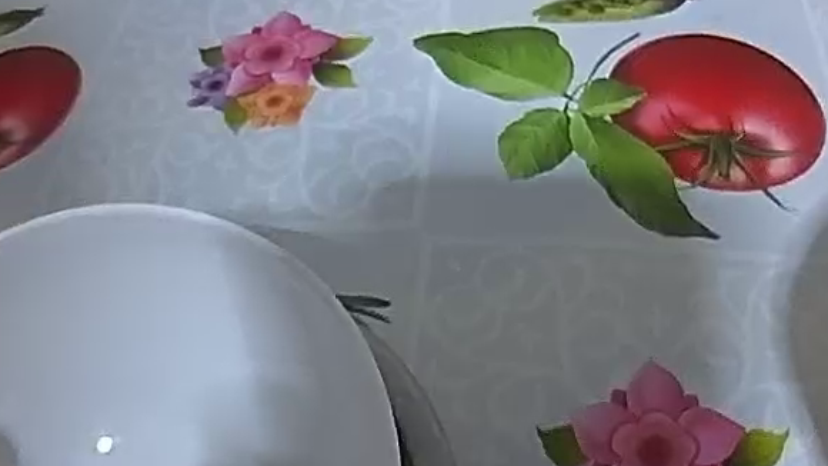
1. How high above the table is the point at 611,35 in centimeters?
about 0.0 cm
